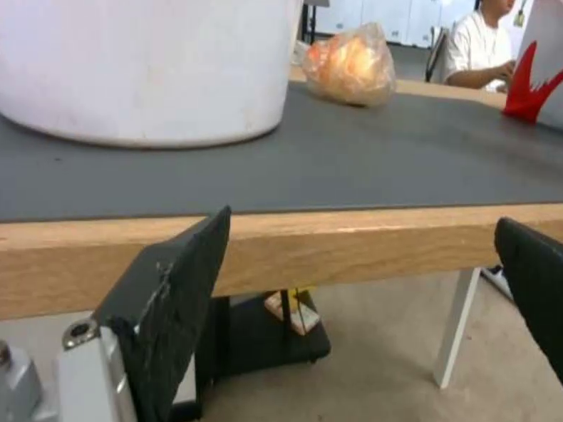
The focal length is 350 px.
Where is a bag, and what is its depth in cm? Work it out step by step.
Pixel: (348, 68)
Edge pixels: (308, 86), (391, 58)
Apparent span = sqrt((391 - 308)**2 + (86 - 58)**2) = 88 px
True span ~ 10.6 cm
Depth = focal length * true span / apparent span = 350 * 10.6 / 88 = 42.2 cm
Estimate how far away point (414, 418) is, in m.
1.117
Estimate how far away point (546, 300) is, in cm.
10.0
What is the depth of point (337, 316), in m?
1.451
